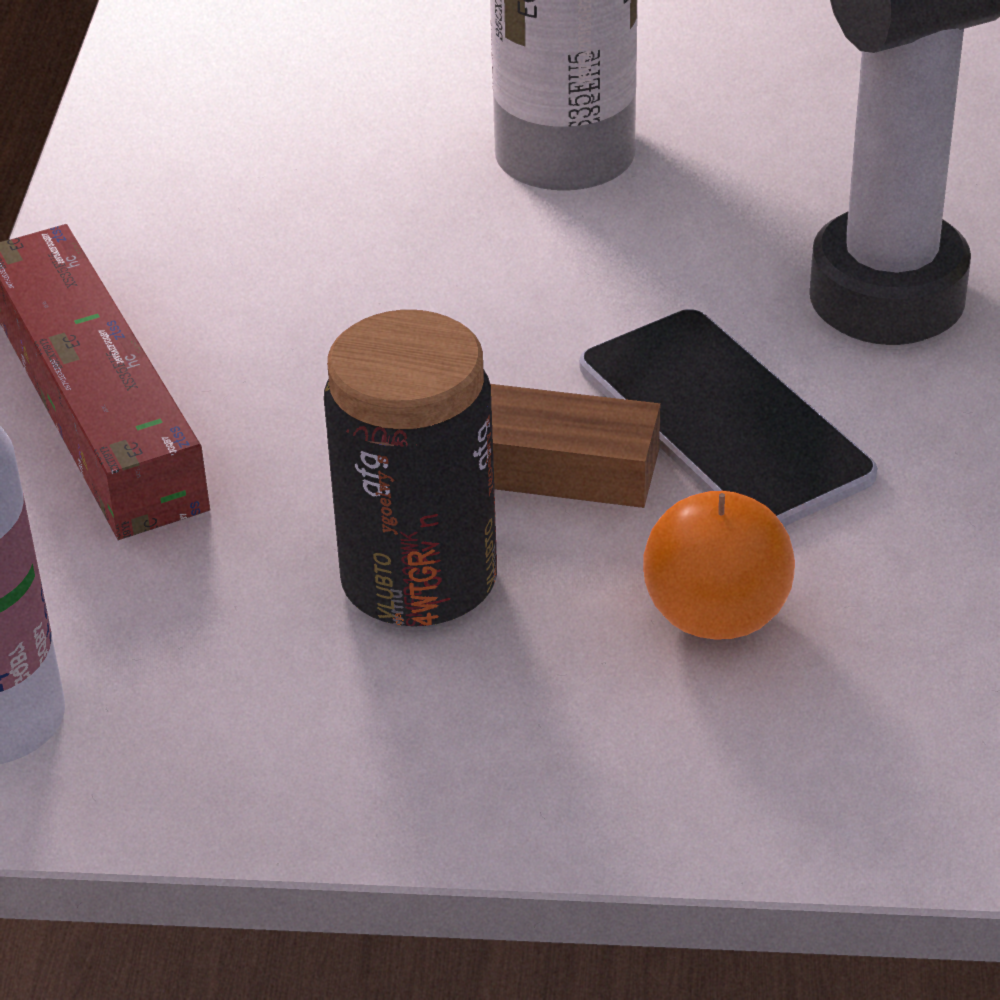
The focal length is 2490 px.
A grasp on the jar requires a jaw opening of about 3 inches.
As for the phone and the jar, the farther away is the phone.
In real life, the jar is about 5 inches long.
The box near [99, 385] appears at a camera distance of 45 inches.
